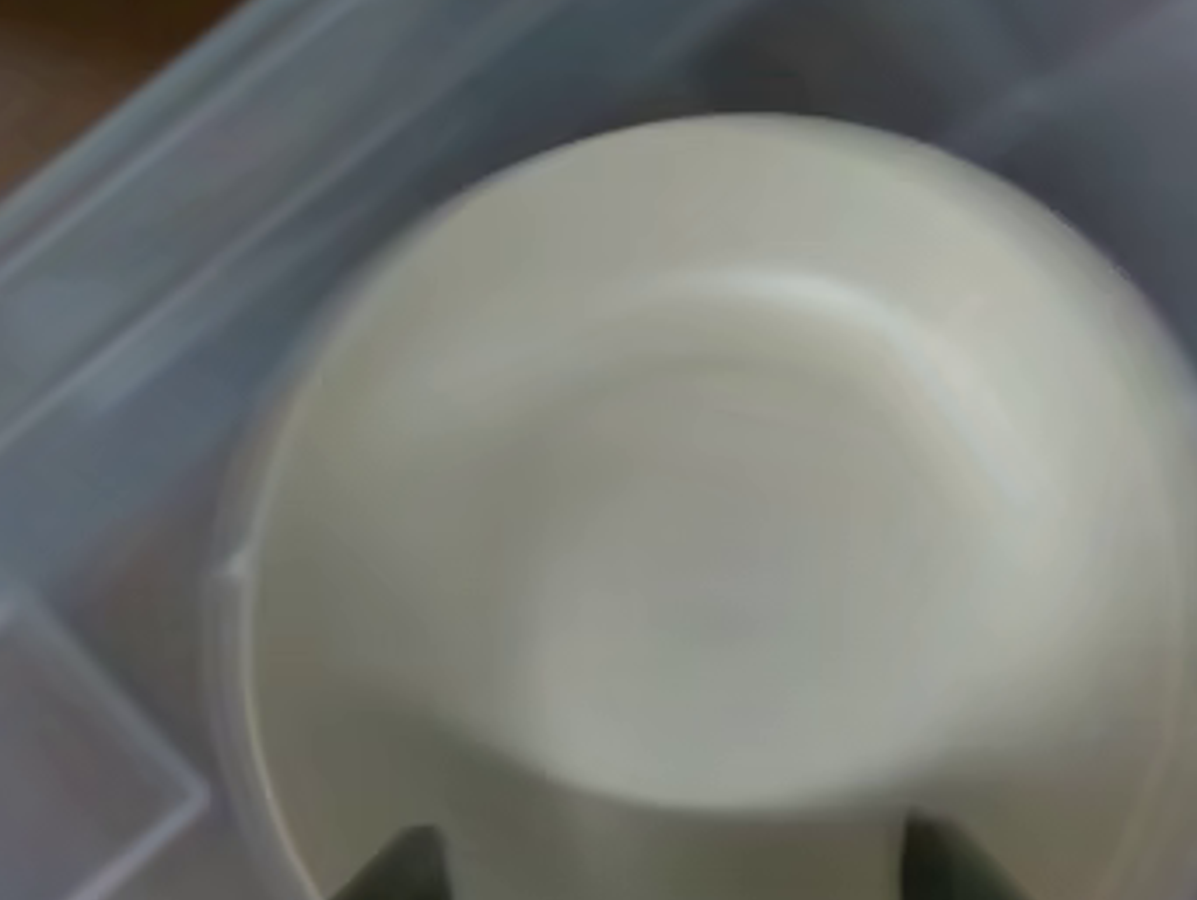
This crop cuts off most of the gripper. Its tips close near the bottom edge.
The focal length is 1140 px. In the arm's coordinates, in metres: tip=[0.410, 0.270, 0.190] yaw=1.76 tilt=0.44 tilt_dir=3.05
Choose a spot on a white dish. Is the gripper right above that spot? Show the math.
White dish: at (747, 562)
Where the gripper would land: (556, 618)
Offset right in the image ≈ 0.045 m
Offset up in the image ≈ 0.013 m
Image right, in the arm's axes = (cos(yaw), sin(yaw)) = (cos(1.76), sin(1.76)) = (-0.188, 0.982)
Image up, in the arm's axes = (-sin(yaw), cos(yaw)) = (-0.982, -0.188)
Move = offset right * image right + offset up * image up = 0.045 * (-0.188, 0.982) + 0.013 * (-0.982, -0.188) = (-0.021, 0.042) m
New position = tip + move = (0.410, 0.270) + (-0.021, 0.042) = (0.389, 0.312) m
Distance to move = sqrt((-0.021)^2 + 0.042^2) = 0.047 m
Lined up (within 0.02 m)? 0.047 >= 0.02, so no
